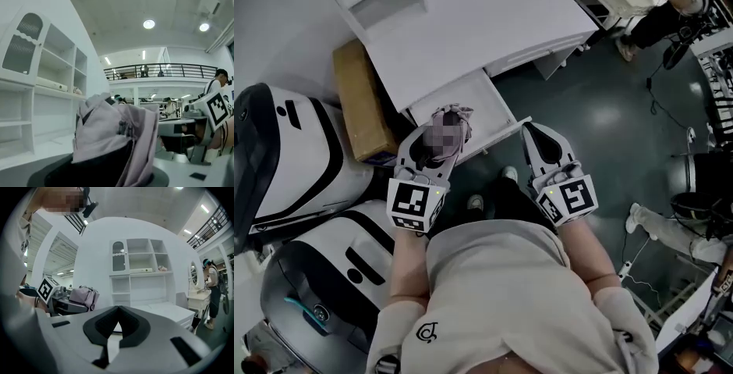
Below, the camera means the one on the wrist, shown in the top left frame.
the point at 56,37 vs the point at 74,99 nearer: the point at 56,37
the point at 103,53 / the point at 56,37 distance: 455.3 cm
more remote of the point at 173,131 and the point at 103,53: the point at 103,53
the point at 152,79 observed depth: 418.1 cm
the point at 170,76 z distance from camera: 421.9 cm
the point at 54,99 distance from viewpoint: 79.8 cm
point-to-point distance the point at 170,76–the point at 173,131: 487.5 cm
